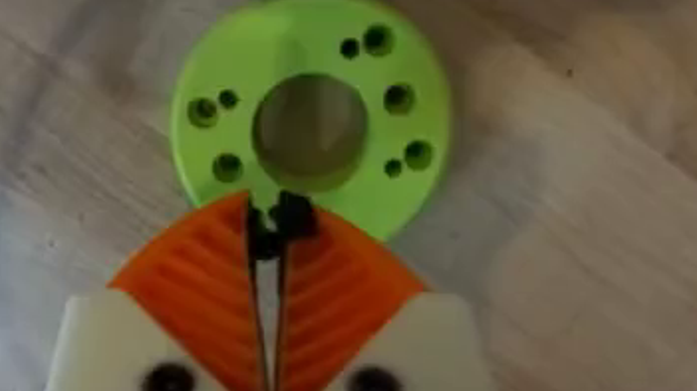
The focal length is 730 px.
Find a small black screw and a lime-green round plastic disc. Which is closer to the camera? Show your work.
Small black screw: at (171, 380), depth ≈ 15.5 cm
Lime-green round plastic disc: at (302, 32), depth ≈ 22.4 cm
Compare the depths: 15.5 < 22.4
Closer to the camera: small black screw
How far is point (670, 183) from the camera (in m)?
0.259
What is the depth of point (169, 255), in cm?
18.7
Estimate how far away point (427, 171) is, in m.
0.236
